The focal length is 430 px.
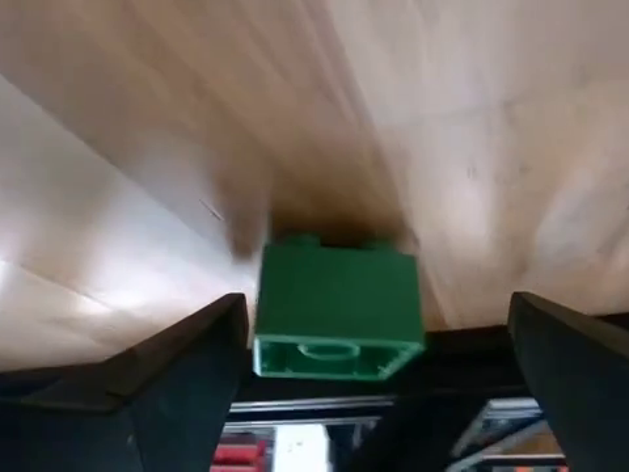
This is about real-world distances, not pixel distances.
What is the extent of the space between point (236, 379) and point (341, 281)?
0.036 m

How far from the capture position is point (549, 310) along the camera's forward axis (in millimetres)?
89

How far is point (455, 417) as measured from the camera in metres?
0.138

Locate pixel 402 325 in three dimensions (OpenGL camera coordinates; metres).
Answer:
(0.018, -0.018, -0.084)

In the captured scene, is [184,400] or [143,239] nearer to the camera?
[184,400]

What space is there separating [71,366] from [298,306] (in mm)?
172

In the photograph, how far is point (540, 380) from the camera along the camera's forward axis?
0.089m

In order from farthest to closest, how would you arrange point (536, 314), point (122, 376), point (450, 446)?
point (450, 446), point (536, 314), point (122, 376)

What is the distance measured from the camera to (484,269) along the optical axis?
0.110 m

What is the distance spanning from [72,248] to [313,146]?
0.071 meters

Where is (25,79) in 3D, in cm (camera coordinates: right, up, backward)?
(-4.1, 2.3, -6.4)

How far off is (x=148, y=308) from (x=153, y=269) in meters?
0.030

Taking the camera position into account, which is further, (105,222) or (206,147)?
(105,222)

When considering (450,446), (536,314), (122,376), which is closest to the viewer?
(122,376)

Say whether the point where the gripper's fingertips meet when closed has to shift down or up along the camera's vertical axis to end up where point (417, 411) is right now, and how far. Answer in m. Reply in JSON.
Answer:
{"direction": "down", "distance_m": 0.041}

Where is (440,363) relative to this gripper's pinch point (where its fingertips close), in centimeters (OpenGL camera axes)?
(2.7, -2.6, -4.0)

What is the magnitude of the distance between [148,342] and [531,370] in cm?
8.1

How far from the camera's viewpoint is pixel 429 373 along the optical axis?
14.8 cm

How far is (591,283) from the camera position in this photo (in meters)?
0.114

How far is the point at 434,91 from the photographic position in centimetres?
6.2

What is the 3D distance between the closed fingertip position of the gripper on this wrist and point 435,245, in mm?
21

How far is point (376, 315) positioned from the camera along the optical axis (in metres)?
0.084

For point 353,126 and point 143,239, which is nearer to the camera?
point 353,126

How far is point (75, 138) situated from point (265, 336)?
4.8 centimetres

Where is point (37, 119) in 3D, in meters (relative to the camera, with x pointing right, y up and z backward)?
(-0.044, 0.019, -0.071)

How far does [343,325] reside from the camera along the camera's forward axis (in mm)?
83

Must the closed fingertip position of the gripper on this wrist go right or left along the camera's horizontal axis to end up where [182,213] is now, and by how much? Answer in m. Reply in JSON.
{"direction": "left", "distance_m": 0.046}
